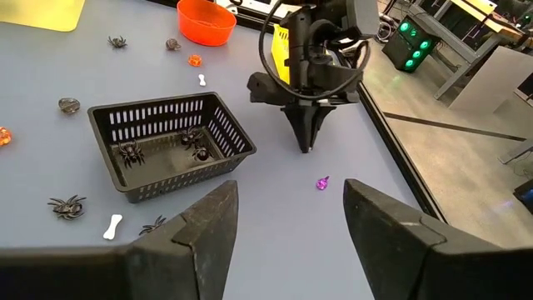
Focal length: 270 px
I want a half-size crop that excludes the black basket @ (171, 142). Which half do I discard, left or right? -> left
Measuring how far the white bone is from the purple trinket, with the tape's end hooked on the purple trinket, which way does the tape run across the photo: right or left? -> left
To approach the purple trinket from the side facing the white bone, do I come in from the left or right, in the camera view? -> left
